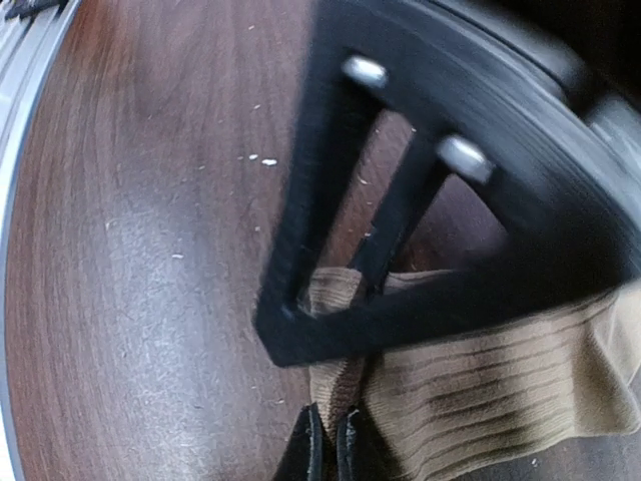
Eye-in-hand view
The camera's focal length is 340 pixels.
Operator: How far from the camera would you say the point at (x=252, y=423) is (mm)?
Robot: 95mm
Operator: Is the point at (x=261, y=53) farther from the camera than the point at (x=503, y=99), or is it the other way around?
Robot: the point at (x=261, y=53)
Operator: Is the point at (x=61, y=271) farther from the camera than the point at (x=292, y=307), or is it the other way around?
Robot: the point at (x=61, y=271)
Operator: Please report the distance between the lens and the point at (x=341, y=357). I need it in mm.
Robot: 63mm
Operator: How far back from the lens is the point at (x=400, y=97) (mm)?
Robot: 44mm
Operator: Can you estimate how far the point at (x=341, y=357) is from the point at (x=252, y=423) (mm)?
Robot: 54mm
